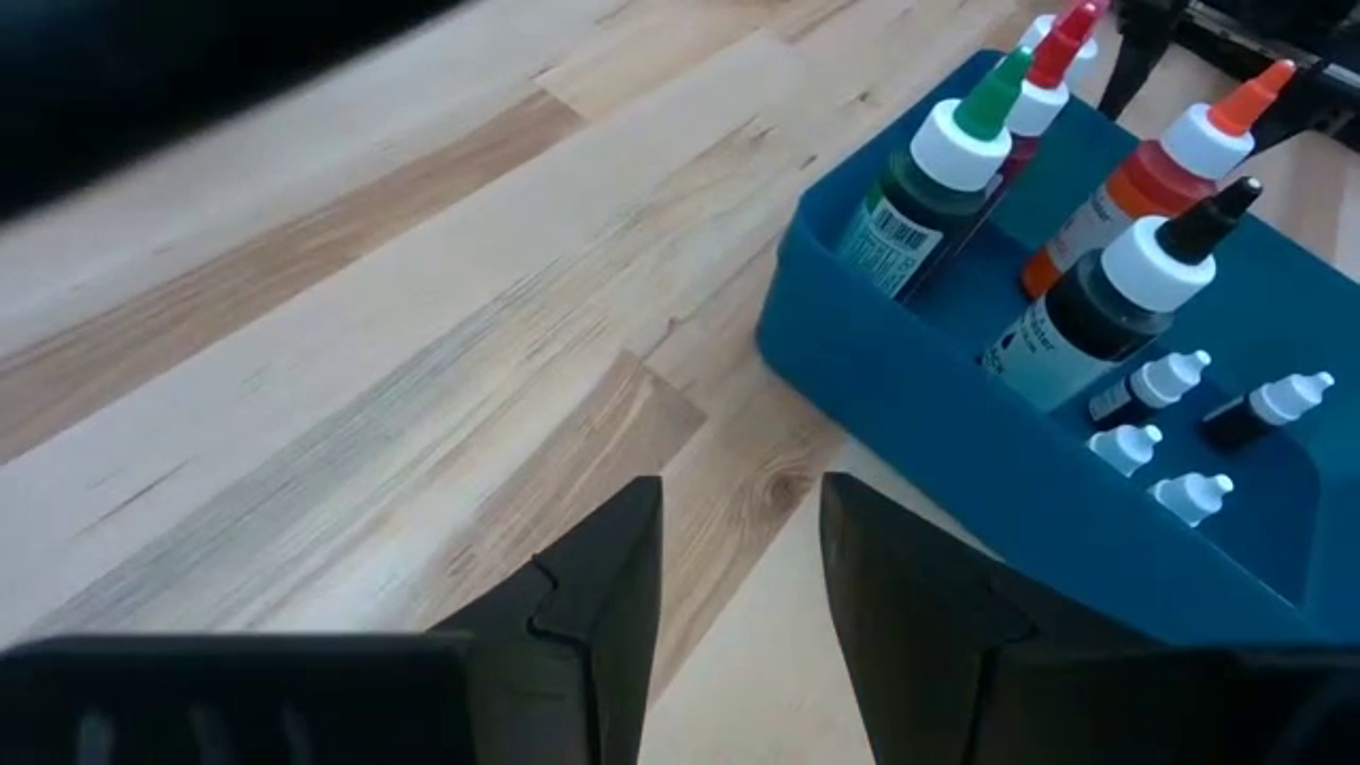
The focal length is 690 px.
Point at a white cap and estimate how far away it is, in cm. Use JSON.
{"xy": [961, 160], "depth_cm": 21.4}
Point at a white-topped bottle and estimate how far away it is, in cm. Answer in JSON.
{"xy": [1193, 496], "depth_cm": 23.7}
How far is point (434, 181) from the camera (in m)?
0.278
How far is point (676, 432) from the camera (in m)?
0.246
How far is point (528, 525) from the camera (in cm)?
21.4
